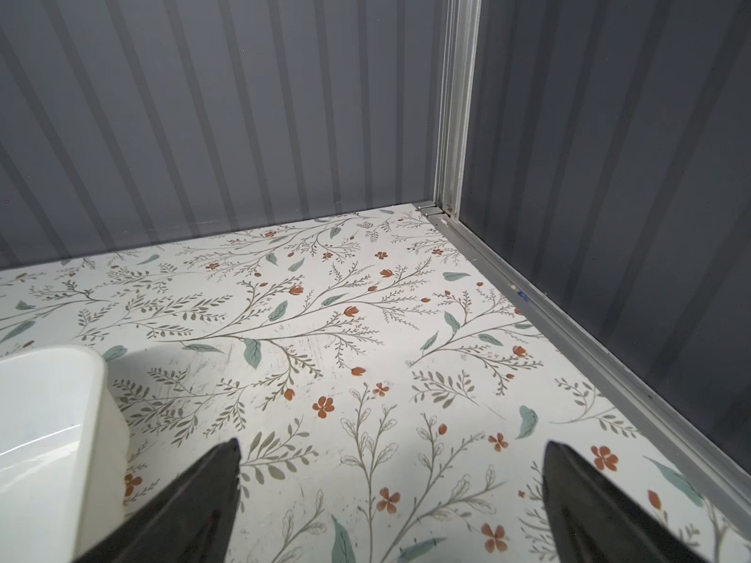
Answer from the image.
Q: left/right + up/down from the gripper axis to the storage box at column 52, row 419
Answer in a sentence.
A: Shift 245mm to the left and 97mm down.
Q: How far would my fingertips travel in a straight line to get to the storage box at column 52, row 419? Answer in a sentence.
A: I estimate 281mm.
